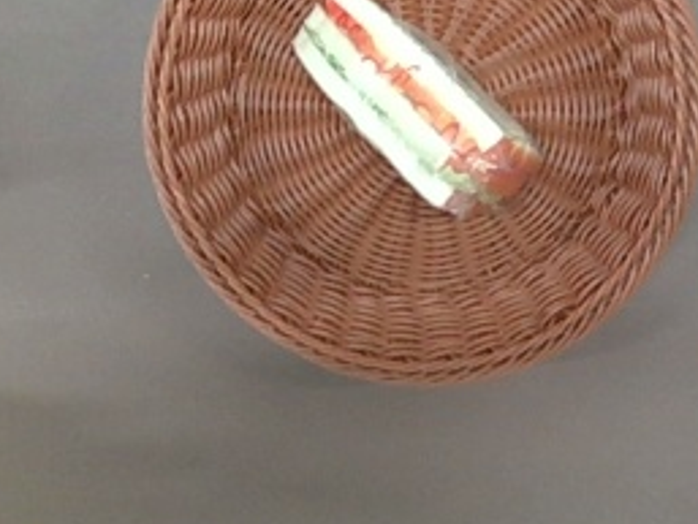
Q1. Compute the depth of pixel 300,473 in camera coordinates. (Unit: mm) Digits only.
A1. 660

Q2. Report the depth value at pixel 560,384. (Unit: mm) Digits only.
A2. 630

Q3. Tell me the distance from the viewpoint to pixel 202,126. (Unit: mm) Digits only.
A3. 577

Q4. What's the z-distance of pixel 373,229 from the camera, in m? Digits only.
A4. 0.60

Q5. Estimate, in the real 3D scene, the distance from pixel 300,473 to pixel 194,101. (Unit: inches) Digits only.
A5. 9

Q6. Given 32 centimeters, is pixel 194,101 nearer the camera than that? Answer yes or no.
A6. No.

